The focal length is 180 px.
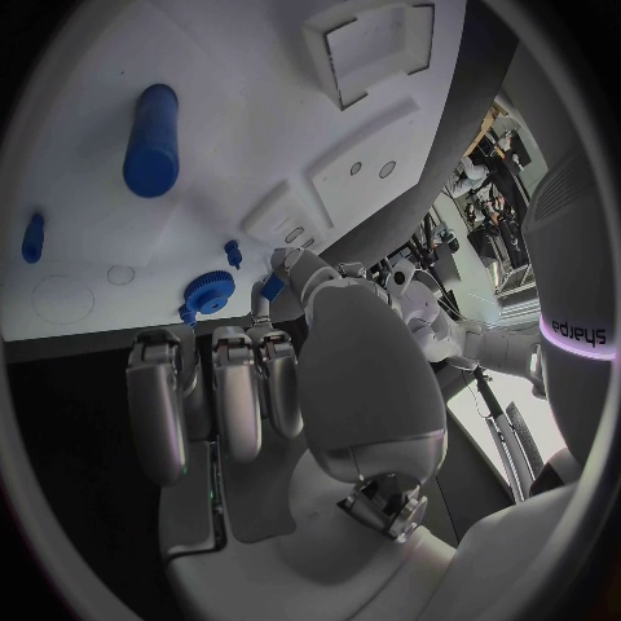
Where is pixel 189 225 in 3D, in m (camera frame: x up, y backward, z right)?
(0.047, -0.098, -0.081)

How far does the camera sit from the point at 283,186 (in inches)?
4.78

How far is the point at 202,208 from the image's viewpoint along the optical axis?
0.096 m

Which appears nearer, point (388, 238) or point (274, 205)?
point (274, 205)

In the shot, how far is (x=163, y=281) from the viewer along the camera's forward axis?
4.90 inches

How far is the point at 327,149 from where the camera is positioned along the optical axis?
0.365ft

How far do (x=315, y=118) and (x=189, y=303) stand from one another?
0.177m

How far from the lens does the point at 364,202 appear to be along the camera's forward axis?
195mm

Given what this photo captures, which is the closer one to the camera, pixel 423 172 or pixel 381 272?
pixel 423 172

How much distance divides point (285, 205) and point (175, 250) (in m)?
0.093

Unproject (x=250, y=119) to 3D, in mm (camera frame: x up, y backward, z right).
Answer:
(78, -65, -29)

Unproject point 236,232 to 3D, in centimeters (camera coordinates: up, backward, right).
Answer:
(5.4, -13.8, -6.1)

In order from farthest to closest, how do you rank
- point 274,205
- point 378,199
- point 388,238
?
point 388,238
point 378,199
point 274,205

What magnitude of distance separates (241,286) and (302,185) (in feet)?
0.466

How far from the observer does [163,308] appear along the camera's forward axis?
0.154 m

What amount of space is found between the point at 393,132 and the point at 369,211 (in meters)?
0.122

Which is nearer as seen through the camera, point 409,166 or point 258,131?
point 258,131

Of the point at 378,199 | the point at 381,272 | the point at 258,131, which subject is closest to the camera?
the point at 258,131

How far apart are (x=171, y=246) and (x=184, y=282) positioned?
0.053 meters

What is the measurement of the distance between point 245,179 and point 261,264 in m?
0.116

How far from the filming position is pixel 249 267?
0.652ft

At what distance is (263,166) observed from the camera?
0.323 feet

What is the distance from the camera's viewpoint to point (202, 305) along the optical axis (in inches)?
6.67
